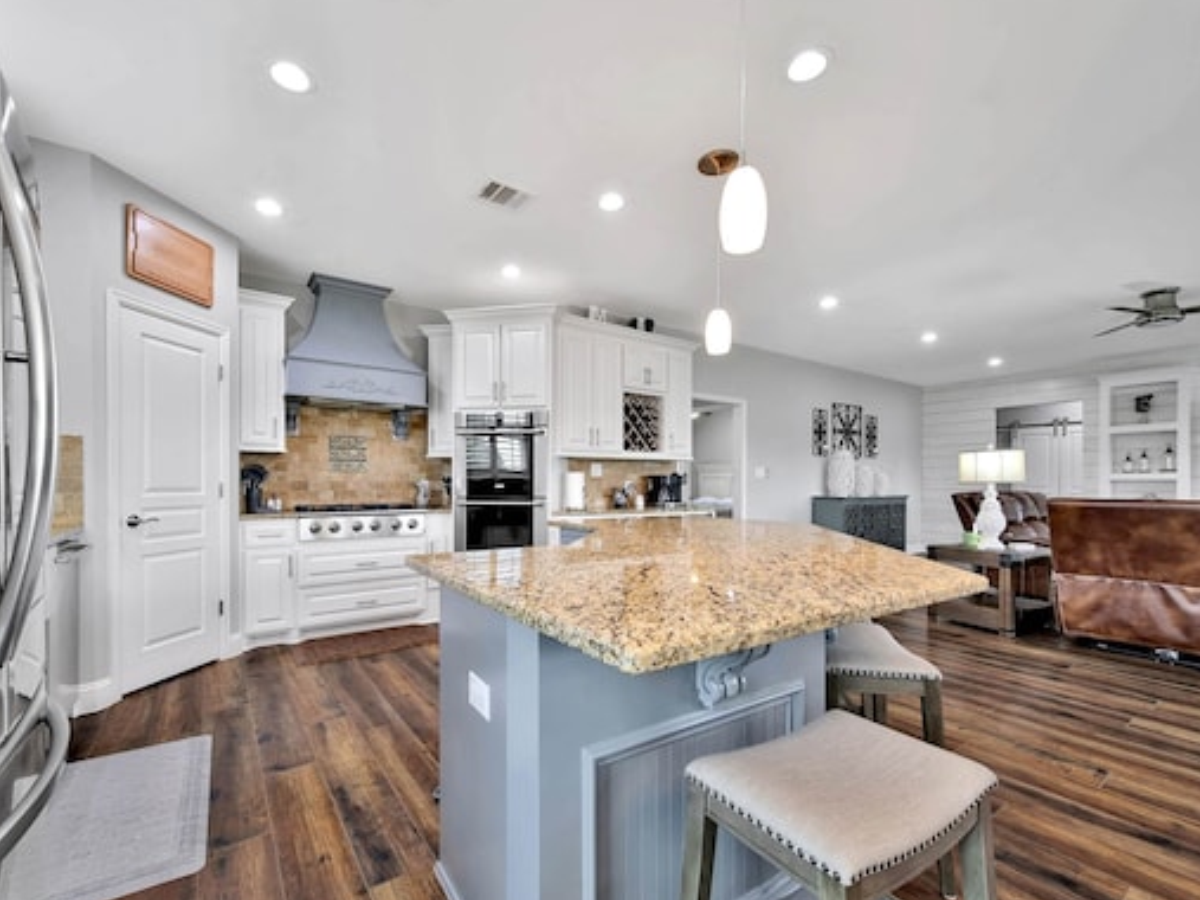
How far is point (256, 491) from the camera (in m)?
3.809
